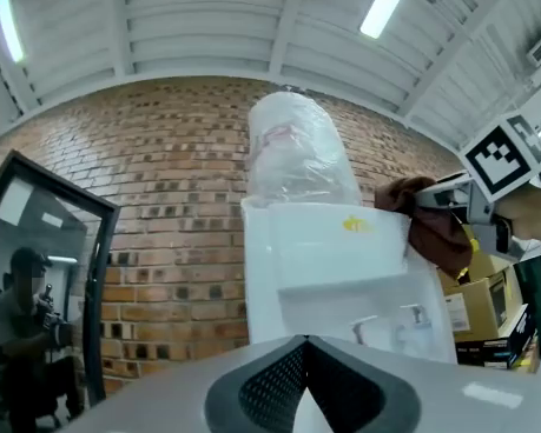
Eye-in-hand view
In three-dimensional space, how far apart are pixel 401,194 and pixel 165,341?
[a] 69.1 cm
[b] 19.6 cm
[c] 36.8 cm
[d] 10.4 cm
a
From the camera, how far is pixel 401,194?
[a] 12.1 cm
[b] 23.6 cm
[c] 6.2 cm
b
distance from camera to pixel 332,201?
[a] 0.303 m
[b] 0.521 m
a
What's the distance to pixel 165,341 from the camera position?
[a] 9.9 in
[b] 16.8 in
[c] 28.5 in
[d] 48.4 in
b
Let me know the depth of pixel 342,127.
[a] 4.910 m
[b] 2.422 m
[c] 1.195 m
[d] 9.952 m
c
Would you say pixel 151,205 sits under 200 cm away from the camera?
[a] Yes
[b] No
a
